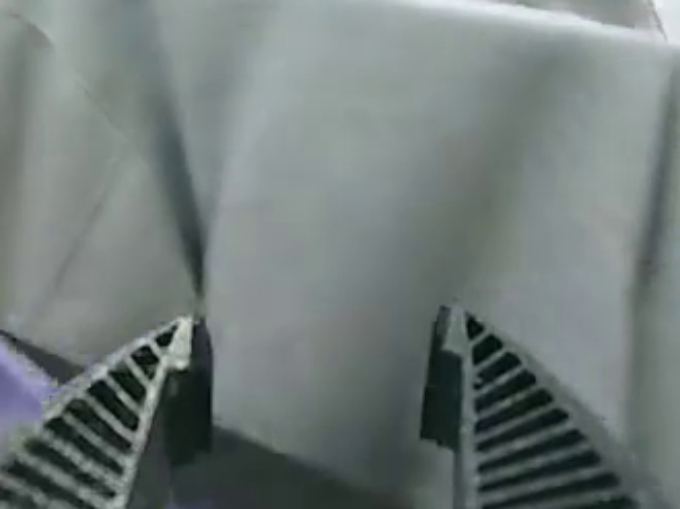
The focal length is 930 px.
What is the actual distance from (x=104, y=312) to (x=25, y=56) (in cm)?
21.5

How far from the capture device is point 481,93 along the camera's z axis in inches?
24.54

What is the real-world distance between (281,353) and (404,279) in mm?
110

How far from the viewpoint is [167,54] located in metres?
0.682

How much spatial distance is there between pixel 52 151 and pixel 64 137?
1.7cm

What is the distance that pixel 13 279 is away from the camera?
2.544 feet

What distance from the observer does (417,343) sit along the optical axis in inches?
27.99

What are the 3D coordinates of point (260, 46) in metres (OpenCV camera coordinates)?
(-0.056, -0.148, 0.653)

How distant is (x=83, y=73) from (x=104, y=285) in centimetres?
17.7

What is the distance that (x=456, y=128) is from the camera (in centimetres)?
63.2

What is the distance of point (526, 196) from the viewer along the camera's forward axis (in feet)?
2.165

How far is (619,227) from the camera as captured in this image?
643mm

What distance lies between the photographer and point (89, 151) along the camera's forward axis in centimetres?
71.1

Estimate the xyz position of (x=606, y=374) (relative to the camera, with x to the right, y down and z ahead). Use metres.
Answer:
(0.184, 0.082, 0.668)

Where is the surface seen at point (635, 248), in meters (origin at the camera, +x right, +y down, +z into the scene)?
(0.201, -0.005, 0.649)

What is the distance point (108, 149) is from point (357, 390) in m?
0.265

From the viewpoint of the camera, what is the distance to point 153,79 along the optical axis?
0.694 meters

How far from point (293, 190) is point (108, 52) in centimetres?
17.4
